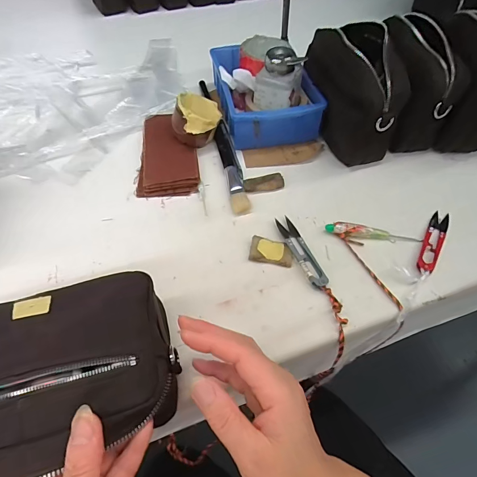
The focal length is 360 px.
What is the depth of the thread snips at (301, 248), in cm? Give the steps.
Edges: (276, 219), (321, 289)
Real span ≈ 9.3 cm
Span in the image = sqrt((321 - 276)^2 + (289 - 219)^2) = 83 px
Distance = focal length * real span / span in the image = 360 * 9.3 / 83 = 40.3 cm
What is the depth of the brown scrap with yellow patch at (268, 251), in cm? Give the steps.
Edges: (249, 250), (292, 257)
Real span ≈ 4.9 cm
Span in the image = sqrt((292 - 249)^2 + (257 - 250)^2) = 44 px
Distance = focal length * real span / span in the image = 360 * 4.9 / 44 = 40.1 cm
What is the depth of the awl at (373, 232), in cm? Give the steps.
Edges: (325, 225), (419, 242)
Real span ≈ 11.2 cm
Span in the image = sqrt((419 - 325)^2 + (242 - 225)^2) = 96 px
Distance = focal length * real span / span in the image = 360 * 11.2 / 96 = 42.0 cm
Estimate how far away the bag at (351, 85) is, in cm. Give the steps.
Edges: (357, 22), (357, 165)
Real span ≈ 19.5 cm
Span in the image = 165 - 22 = 143 px
Distance = focal length * real span / span in the image = 360 * 19.5 / 143 = 49.1 cm
